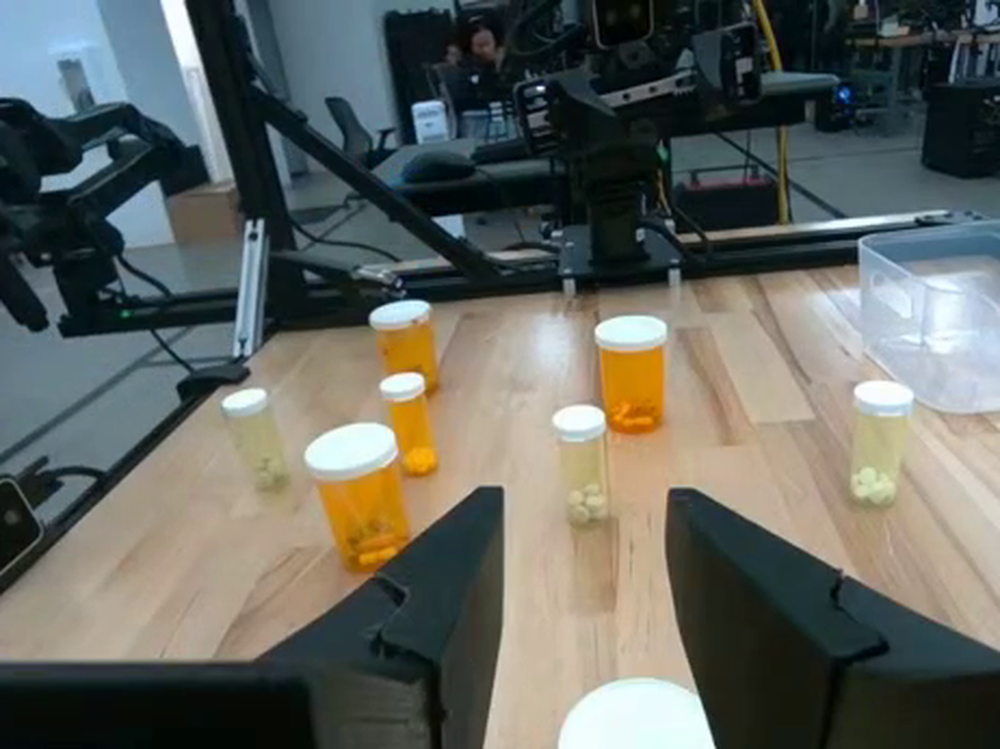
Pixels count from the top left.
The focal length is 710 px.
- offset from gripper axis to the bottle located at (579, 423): Right by 1.4 centimetres and down by 8.0 centimetres
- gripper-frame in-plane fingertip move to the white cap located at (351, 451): Left by 9.7 centimetres and down by 9.0 centimetres
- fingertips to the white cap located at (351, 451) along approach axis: 21.5 centimetres
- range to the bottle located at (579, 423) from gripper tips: 24.2 centimetres
